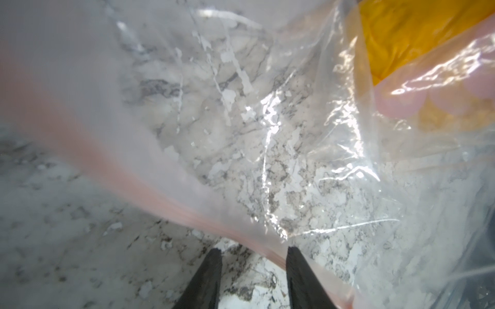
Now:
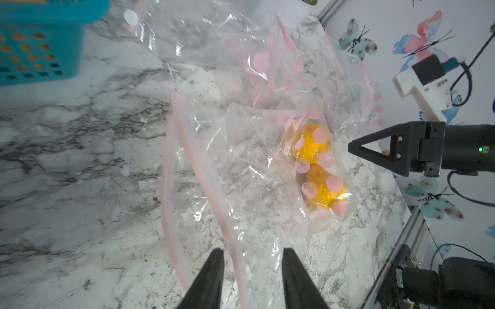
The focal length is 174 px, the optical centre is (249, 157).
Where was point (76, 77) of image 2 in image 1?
out of view
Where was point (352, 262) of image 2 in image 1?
[444, 229]
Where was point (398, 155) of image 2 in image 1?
moved
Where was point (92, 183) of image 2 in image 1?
out of view
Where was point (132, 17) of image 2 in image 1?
out of view
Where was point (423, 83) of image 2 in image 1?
moved
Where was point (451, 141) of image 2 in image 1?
moved
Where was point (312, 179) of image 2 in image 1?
moved
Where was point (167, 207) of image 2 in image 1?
[111, 147]
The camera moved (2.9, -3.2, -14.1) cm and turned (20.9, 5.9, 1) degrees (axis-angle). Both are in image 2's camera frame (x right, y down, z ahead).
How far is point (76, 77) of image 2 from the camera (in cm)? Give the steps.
Same point in image 1: out of view, so can't triangulate
Estimated depth ≈ 19.9 cm
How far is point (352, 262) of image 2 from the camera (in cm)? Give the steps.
Same point in image 1: (444, 229)
Lens distortion: small, but non-square pixels can throw off triangulation
Estimated depth ≈ 34.3 cm
